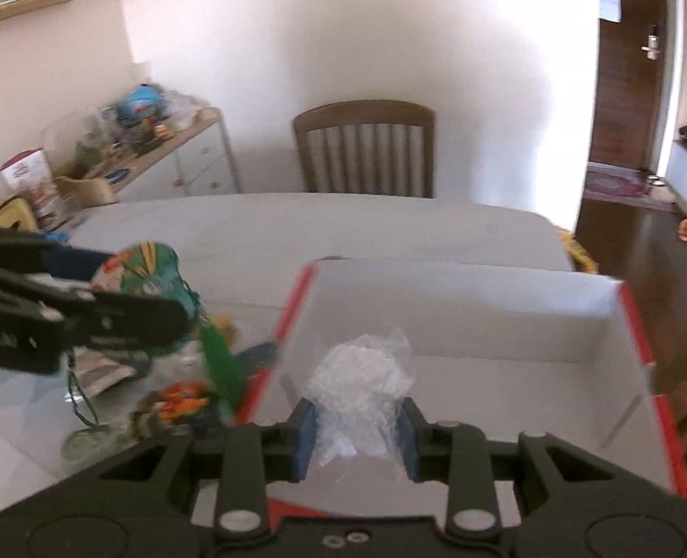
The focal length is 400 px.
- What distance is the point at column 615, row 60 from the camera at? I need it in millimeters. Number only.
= 1949
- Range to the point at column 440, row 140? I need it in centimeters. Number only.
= 123.9
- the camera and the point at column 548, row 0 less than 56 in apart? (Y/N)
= Y
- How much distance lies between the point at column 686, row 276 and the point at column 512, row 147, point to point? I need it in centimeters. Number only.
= 130.7
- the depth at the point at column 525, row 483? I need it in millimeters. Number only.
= 72
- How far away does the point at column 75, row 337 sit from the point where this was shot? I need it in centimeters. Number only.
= 10.7
